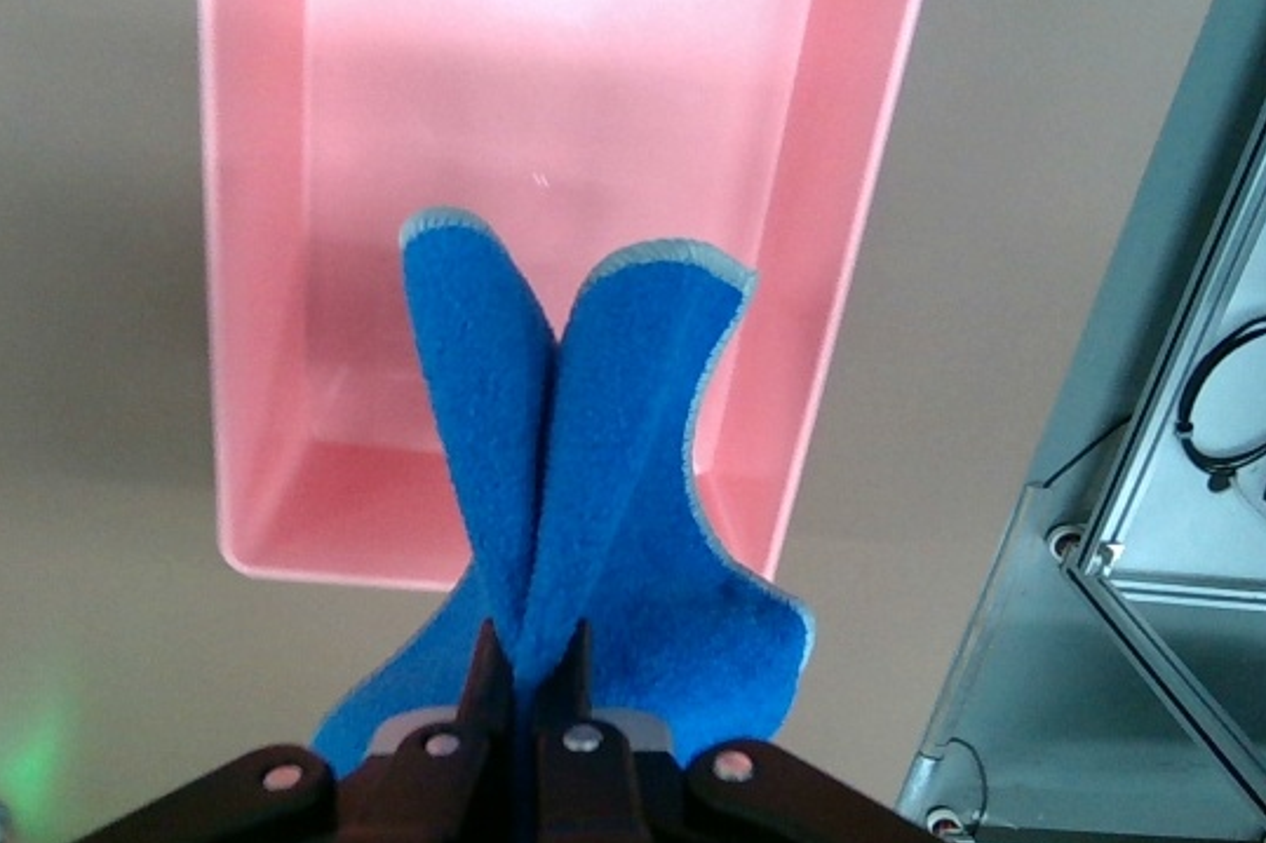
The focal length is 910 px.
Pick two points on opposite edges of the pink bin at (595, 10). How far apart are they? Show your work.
Actual span ≈ 24.2 cm
Edges: (205, 176), (874, 176)
Span in the image = 874 - 205 = 669 px
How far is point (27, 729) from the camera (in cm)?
54.9
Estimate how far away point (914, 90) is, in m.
0.421
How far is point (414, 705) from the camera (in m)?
0.155
